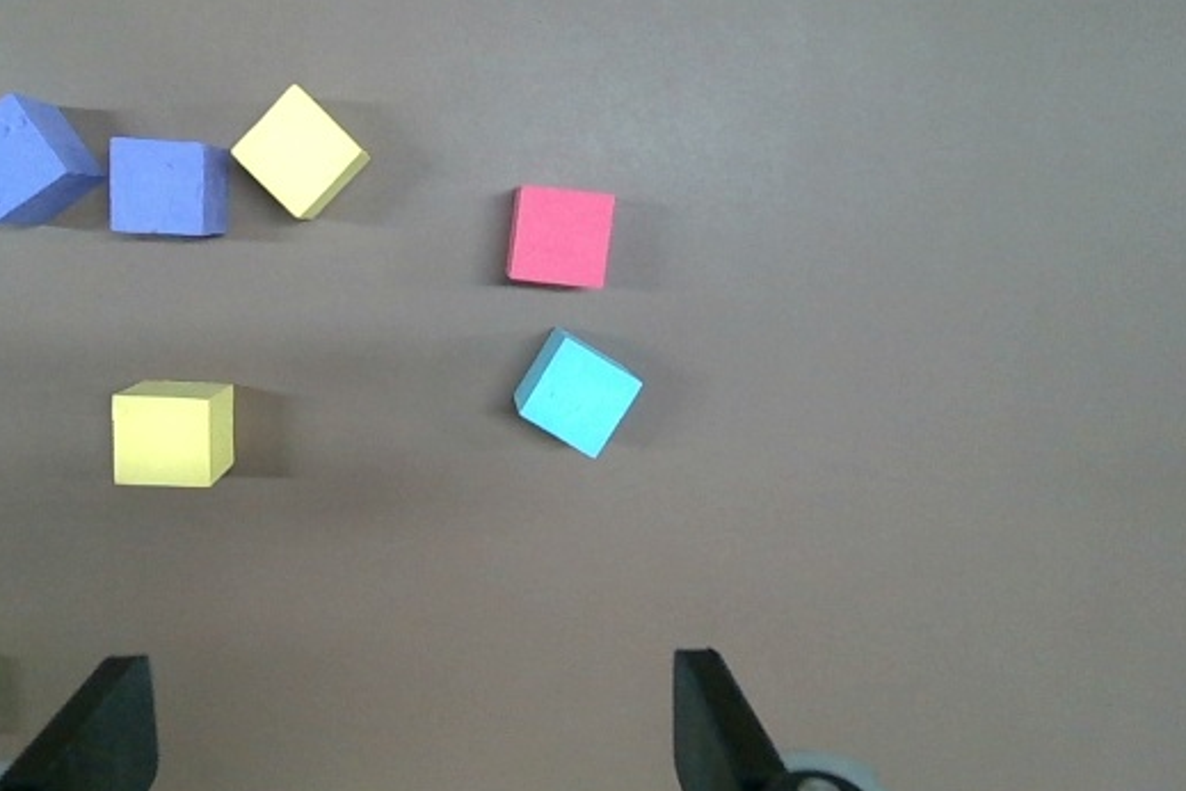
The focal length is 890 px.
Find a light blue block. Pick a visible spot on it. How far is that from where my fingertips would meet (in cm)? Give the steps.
Where the fingertips would meet: at (415, 666), depth ≈ 16.4 cm
Light blue block: at (572, 392), depth ≈ 56.5 cm
Forward = object depth - fingertip depth = 56.5 - 16.4 = 40.1 cm
Right of the fingertips ≈ 7.3 cm
Down from the fingertips ≈ -2.9 cm
Straight-line distance = √(forward² + right² + down²) = √(40.1² + 7.3² + (-2.9)²) = 40.9 cm
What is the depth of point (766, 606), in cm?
65.1
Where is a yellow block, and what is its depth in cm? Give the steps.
Position in the image: (298, 152)
Edges: (263, 119), (337, 190)
Apparent size = √((337 - 263)² + (190 - 119)²) = 103 px
True size ≈ 6.2 cm
Depth = focal length · true size / apparent size = 890 · 6.2 / 103 = 53.6 cm
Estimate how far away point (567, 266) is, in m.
0.56
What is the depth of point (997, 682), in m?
0.66
